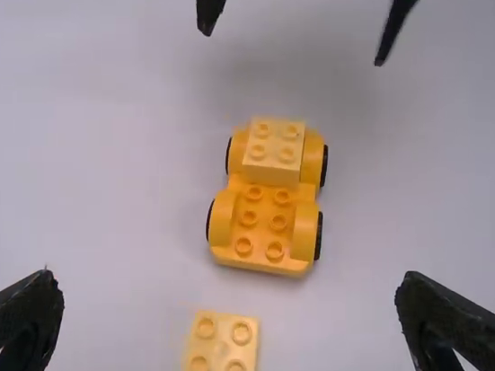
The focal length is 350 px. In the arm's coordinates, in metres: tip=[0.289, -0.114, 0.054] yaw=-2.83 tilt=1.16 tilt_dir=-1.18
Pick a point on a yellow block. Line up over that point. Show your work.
Yellow block: at (223, 341)
Where the gripper would land: (253, 352)
Error right in the image ≈ -0.013 m
Error up in the image ≈ 0.004 m
Image right, in the arm's axes = (cos(yaw), sin(yaw)) = (cos(-2.83), sin(-2.83)) = (-0.952, -0.307)
Image up, in the arm's axes = (-sin(yaw), cos(yaw)) = (0.307, -0.952)
Move = error right × image right + error up × image up = -0.013 × (-0.952, -0.307) + 0.004 × (0.307, -0.952) = (0.014, 0.000) m
New position = tip + move = (0.289, -0.114) + (0.014, 0.000) = (0.303, -0.114) m
Length of the move = √(0.014² + 0.000²) = 0.014 m
Lined up already (within 0.02 m)? 0.014 < 0.02, so yes
